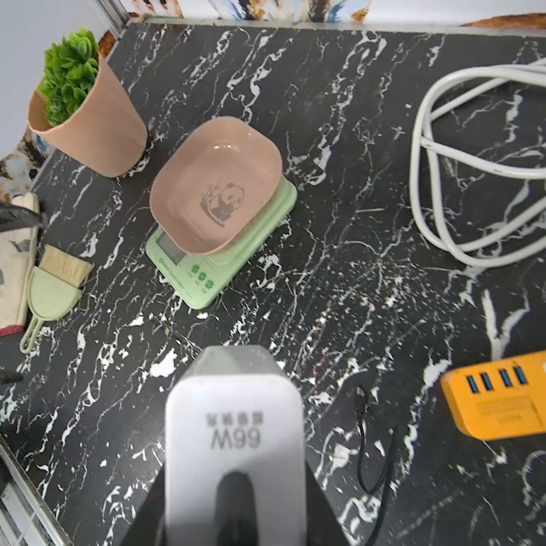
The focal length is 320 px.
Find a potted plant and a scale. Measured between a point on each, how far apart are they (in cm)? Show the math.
Potted plant: pixel (81, 114), depth ≈ 40.4 cm
Scale: pixel (198, 275), depth ≈ 38.6 cm
Gap across the image ≈ 24.5 cm
Depth gap = 40.4 − 38.6 = 1.8 cm
Straight-line distance = √(gap across the image² + depth gap²) = √(24.5² + 1.8²) = 24.6 cm
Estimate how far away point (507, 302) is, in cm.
27.5
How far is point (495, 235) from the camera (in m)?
0.283
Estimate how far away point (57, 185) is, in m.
0.589
